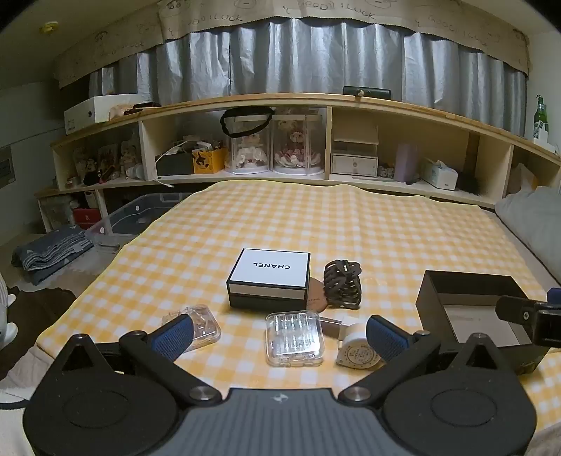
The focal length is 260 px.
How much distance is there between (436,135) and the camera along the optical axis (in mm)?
837

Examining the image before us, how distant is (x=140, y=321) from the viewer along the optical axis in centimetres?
33.9

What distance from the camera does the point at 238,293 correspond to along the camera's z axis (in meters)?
0.364

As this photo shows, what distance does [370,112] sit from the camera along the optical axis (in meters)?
0.818

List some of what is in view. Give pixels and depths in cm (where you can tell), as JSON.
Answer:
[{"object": "open black box", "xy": [470, 309], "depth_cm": 35.8}, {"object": "clear storage bin", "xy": [137, 218]}, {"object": "yellow checked cloth", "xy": [316, 218], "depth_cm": 63.0}, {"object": "white round jar", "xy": [358, 347], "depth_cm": 27.6}]

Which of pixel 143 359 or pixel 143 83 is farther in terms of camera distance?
pixel 143 83

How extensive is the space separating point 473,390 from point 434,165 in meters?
0.970

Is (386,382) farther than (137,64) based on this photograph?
No

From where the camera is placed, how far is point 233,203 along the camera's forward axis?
683 millimetres

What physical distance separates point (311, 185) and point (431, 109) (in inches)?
18.54

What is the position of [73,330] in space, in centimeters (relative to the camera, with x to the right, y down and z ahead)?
(-32.4, 11.8, 30.3)

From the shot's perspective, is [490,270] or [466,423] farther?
[490,270]

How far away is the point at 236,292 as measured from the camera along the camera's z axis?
0.364m

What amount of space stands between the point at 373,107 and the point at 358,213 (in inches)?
13.38

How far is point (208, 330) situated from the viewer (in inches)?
12.77

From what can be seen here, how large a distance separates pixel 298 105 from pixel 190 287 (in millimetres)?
644

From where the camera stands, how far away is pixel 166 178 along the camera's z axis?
35.88 inches

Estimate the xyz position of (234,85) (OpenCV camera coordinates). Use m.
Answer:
(-0.206, -0.760, 0.974)
